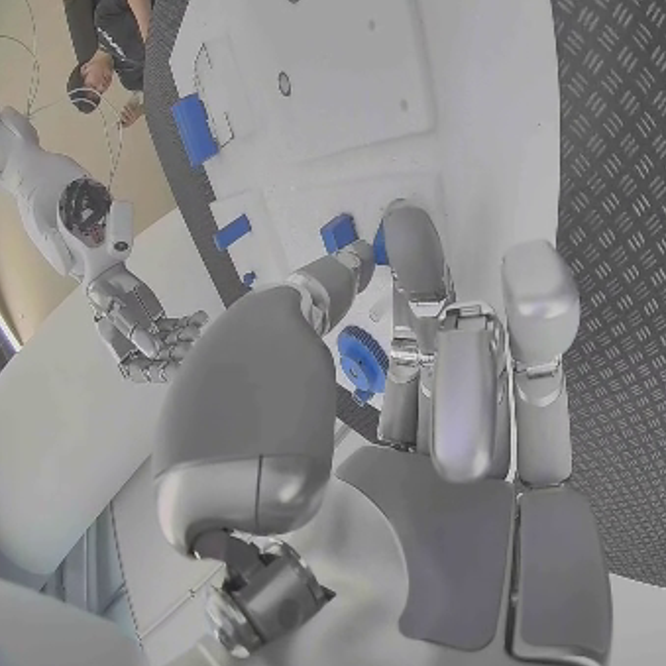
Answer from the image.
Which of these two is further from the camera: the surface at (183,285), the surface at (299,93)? the surface at (183,285)
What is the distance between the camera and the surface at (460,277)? 12.3 centimeters
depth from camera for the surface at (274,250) 25.3 centimeters
